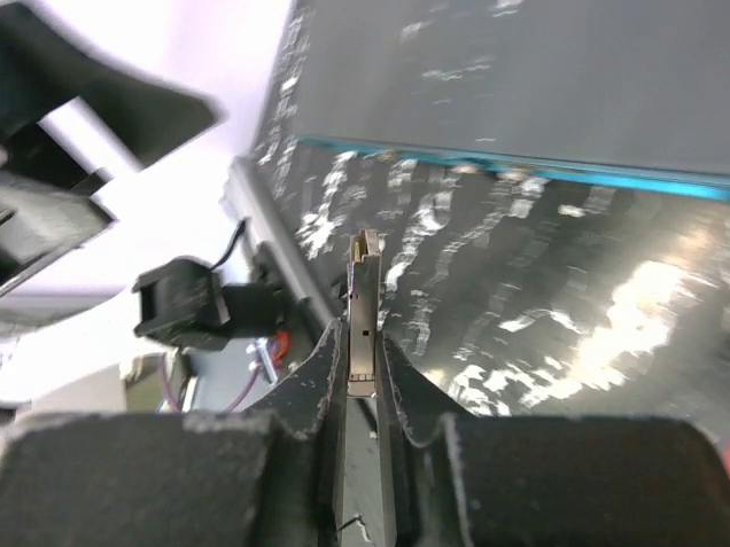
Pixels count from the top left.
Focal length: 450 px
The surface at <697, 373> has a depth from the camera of 19 cm.
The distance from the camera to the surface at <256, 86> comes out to 65 cm.
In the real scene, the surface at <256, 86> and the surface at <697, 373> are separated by 63 cm, point to point.
